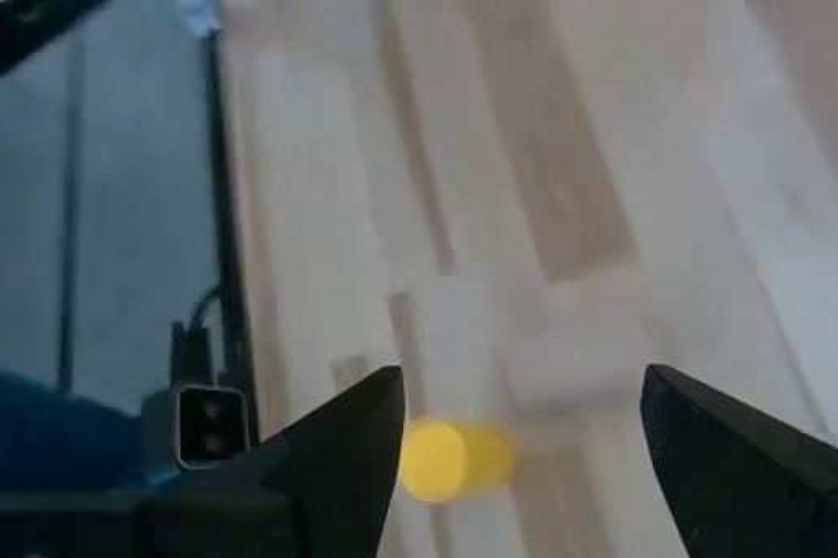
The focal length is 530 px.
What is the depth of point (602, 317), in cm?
24.7
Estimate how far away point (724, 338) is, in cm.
22.6
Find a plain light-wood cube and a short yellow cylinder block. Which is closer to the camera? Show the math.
Plain light-wood cube: pixel (568, 365), depth ≈ 24.8 cm
Short yellow cylinder block: pixel (456, 457), depth ≈ 19.6 cm
Comparison: 19.6 < 24.8
Closer: short yellow cylinder block
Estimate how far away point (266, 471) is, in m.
0.063
